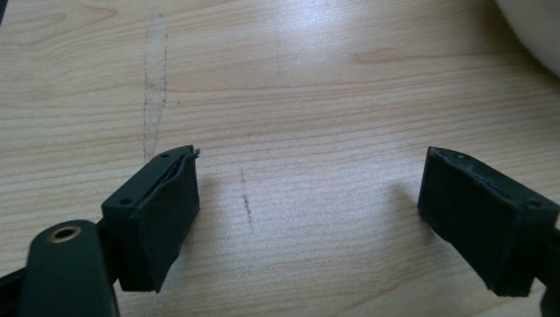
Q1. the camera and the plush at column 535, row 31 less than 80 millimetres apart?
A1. No.

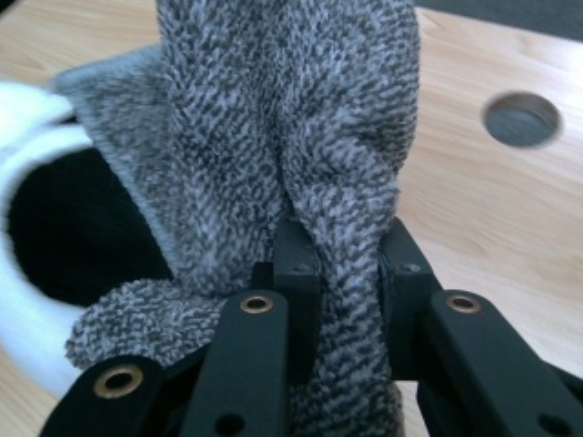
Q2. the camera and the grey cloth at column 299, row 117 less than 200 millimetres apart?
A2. Yes.

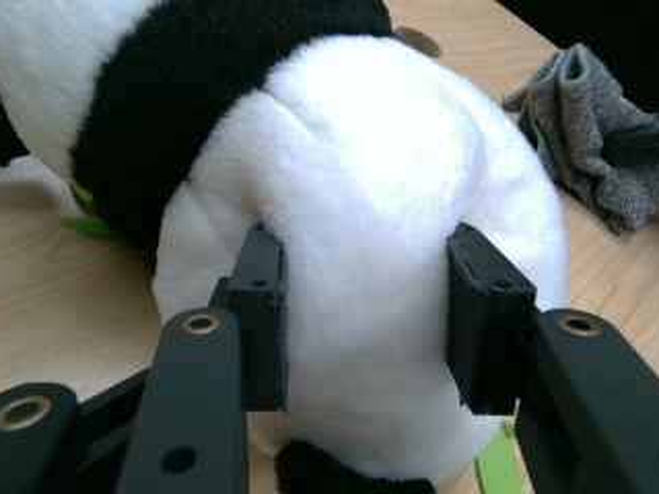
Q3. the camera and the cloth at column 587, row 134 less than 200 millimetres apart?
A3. No.

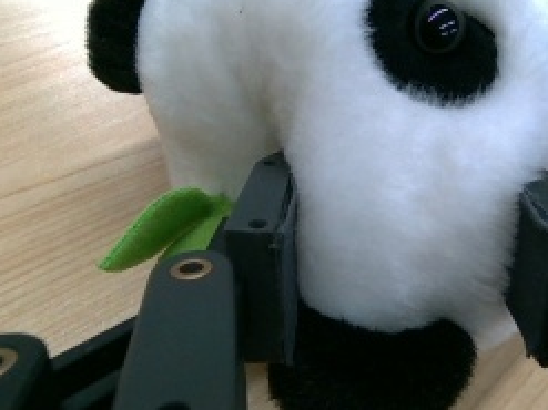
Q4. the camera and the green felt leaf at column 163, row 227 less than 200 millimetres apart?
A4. Yes.

